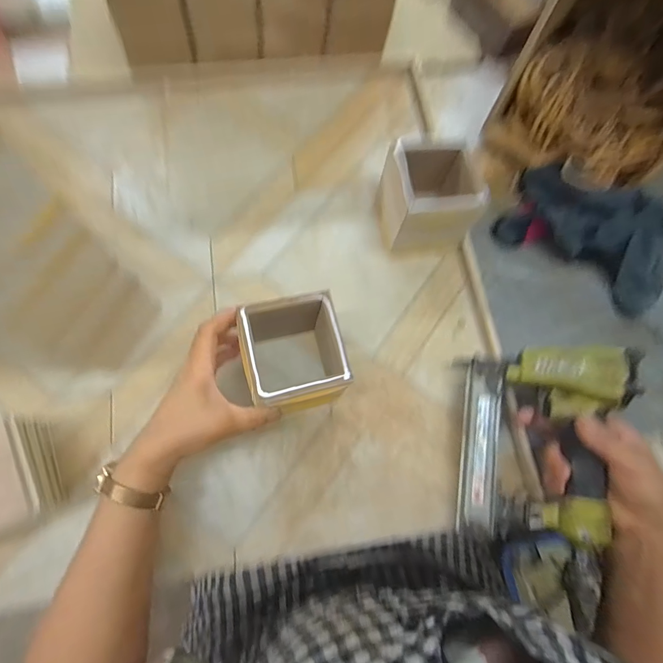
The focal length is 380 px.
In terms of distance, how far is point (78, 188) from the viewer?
46.2 centimetres

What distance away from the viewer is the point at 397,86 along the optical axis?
55.3 centimetres

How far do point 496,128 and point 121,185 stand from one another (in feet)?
1.592

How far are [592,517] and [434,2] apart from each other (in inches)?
29.25

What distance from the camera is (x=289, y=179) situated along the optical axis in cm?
49.1

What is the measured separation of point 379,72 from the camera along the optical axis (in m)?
0.552

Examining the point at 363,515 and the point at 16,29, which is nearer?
the point at 363,515

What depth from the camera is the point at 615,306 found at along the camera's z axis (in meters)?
0.460

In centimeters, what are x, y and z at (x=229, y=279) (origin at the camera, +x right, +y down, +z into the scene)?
(-11.9, -6.0, 44.3)

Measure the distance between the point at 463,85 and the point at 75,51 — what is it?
564 mm

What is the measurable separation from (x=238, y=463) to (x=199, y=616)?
0.624ft

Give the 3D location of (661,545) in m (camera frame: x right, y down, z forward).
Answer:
(0.269, 0.175, 0.314)

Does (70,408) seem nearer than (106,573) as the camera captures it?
No

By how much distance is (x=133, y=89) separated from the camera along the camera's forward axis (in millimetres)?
517

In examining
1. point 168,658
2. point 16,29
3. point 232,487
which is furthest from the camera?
point 16,29

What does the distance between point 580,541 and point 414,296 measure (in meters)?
0.277

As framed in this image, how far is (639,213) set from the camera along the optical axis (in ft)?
1.432

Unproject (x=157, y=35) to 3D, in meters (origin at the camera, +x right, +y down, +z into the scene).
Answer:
(-0.214, -0.361, 0.469)

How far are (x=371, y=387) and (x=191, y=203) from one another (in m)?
0.316

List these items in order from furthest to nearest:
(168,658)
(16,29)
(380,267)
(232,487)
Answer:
1. (16,29)
2. (380,267)
3. (232,487)
4. (168,658)

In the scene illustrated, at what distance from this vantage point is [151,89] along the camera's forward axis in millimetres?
516

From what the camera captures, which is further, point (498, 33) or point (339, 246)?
point (498, 33)

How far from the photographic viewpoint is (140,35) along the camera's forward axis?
467 millimetres
